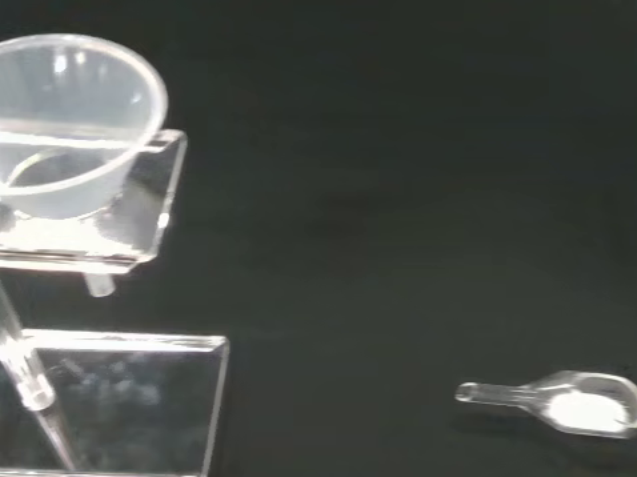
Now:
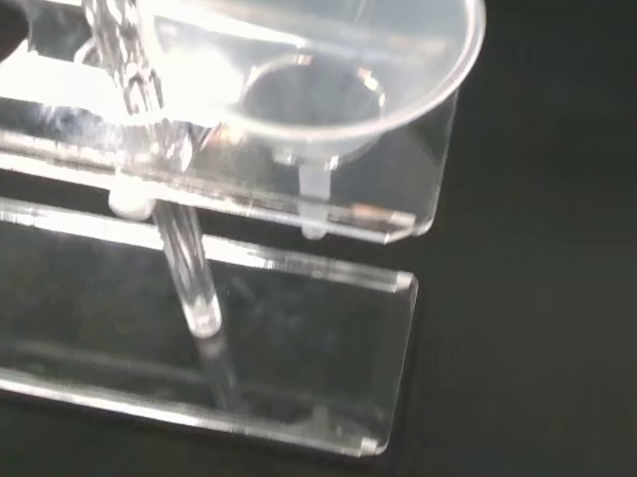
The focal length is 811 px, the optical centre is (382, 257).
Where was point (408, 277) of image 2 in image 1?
[219, 339]
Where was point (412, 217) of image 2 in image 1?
[141, 249]
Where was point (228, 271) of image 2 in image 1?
[57, 354]
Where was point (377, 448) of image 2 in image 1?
out of view
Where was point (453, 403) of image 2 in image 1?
[263, 433]
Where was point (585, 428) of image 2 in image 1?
[375, 436]
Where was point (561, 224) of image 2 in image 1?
[350, 278]
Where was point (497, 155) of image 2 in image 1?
[294, 231]
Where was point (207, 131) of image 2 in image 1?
out of view
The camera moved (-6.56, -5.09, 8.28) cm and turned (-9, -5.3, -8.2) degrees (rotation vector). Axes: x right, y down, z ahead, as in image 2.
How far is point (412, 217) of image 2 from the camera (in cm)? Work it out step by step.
Match in image 1: (141, 249)
Lens distortion: small
Without the rotation = (141, 249) rotated by (9, 5.3, 8.2) degrees = (230, 93)
Parallax in x = 230 - 412 = -182 px
Pixels from centre = 230 - 382 = -152 px
Depth = (focal length * move right - pixels from centre * move ahead) / parallax = (811 * (-6.56) - (-152) * 8.28) / (-182) = (-5320.16 - (-1258.56)) / (-182) = -4061.6 / (-182) = 22.3 cm
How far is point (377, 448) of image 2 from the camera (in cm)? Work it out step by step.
Match in image 1: out of view, so can't triangulate
Depth by eye ≈ 37.4 cm
